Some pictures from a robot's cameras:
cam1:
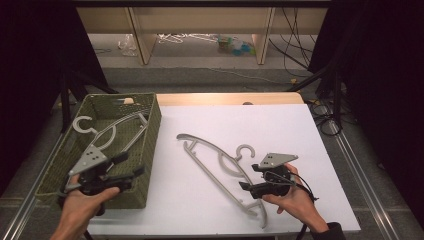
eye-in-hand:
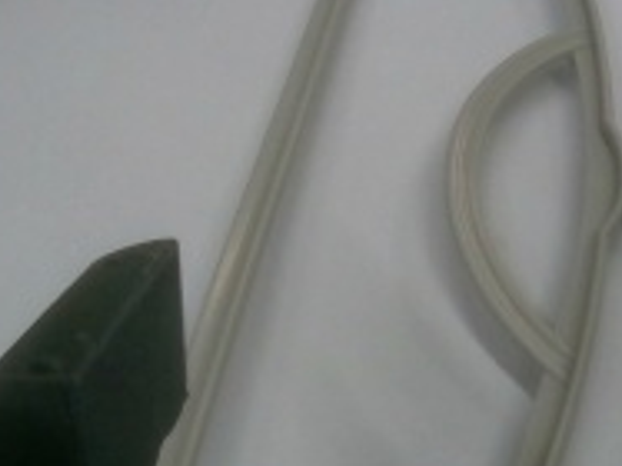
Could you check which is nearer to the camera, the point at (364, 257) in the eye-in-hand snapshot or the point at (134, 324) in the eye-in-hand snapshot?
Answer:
The point at (134, 324) in the eye-in-hand snapshot
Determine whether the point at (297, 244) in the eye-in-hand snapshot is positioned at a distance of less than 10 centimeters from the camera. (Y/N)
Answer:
N
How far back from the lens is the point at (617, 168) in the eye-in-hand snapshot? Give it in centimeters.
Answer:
20.1 centimeters
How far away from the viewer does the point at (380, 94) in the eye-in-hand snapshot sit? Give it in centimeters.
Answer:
23.8 centimeters
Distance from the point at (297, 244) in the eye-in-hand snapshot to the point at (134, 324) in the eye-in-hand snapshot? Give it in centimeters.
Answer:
13.0 centimeters
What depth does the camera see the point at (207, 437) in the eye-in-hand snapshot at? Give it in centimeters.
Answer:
18.3 centimeters
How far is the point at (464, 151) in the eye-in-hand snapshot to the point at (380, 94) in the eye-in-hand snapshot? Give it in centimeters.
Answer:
4.2 centimeters
